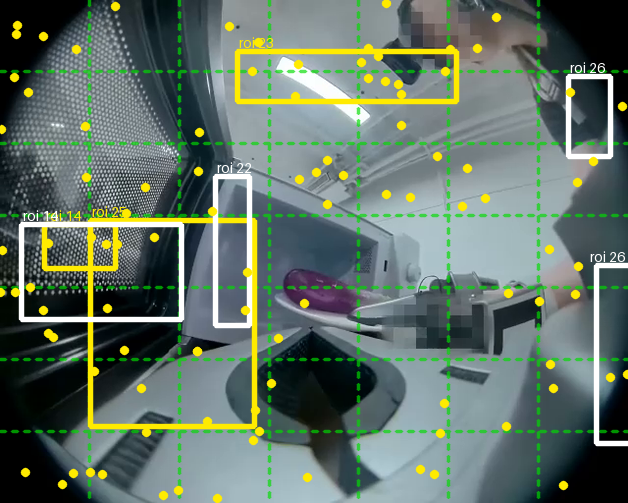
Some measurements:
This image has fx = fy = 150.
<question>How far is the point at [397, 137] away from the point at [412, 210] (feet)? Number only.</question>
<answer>4.1</answer>
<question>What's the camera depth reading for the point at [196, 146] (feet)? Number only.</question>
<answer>0.3</answer>
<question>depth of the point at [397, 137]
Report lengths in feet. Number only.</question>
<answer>6.0</answer>
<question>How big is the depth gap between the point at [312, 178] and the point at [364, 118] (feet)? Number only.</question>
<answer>5.1</answer>
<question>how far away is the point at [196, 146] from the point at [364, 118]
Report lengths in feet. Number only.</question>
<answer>6.8</answer>
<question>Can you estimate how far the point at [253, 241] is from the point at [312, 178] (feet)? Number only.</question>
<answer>9.6</answer>
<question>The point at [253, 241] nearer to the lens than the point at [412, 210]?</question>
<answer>yes</answer>
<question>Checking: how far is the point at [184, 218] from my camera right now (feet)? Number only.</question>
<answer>0.4</answer>
